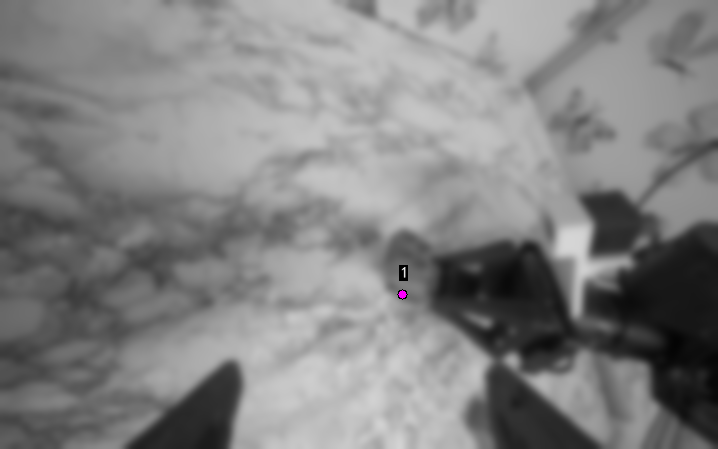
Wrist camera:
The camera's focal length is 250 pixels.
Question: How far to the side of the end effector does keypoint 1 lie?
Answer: right by 4.0 centimeters

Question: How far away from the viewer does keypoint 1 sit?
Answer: 25.2 centimeters

